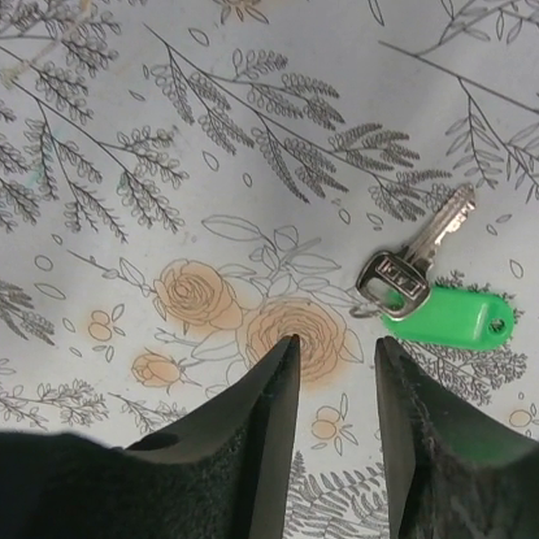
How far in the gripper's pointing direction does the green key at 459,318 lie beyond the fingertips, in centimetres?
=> 2.7cm
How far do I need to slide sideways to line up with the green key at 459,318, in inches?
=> 1.7in right
